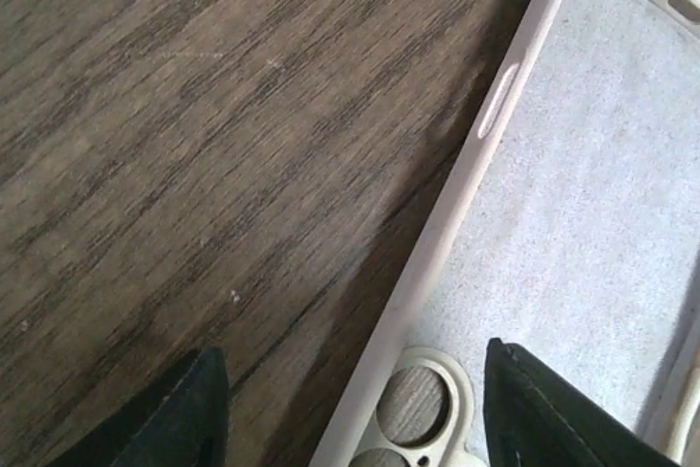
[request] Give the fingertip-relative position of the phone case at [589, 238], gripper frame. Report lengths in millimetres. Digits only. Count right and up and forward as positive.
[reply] 54, 7, 36
